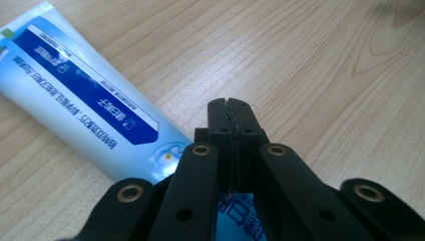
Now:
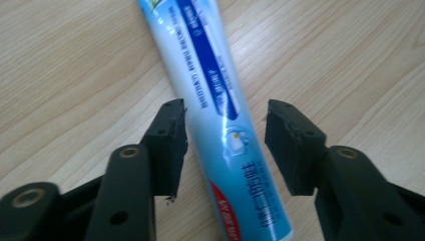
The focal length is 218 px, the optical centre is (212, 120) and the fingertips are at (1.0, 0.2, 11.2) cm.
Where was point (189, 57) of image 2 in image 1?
[67, 100]
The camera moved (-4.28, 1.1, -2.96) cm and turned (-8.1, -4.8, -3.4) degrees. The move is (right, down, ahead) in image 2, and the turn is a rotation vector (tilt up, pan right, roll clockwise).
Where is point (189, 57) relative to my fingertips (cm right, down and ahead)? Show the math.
Same point in image 1: (67, 100)
Lens distortion: small
Corrected for the turn = (67, 100) rotated by (8.1, 4.8, 3.4) degrees = (91, 62)
Disparity in x = 91 - 189 = -98 px
Pixels from centre = 91 - 212 = -121 px
Depth = (focal length * move right - pixels from centre * move ahead) / disparity = (218 * (-4.28) - (-121) * (-2.96)) / (-98) = (-933.04 - 358.16) / (-98) = -1291.2 / (-98) = 13.2 cm
Right of the camera = (x - centre x) * depth / focal length = (189 - 212) * 13.2 / 218 = -1.4 cm
Down from the camera = (y - centre y) * depth / focal length = (57 - 120) * 13.2 / 218 = -3.8 cm
Offset = (right, down, depth) - fingertips = (-1.4, -3.8, 13.2) - (1.0, 0.2, 11.2) = (-2.4, -4.0, 2.0) cm
Would the fingertips close on that exact spot? no
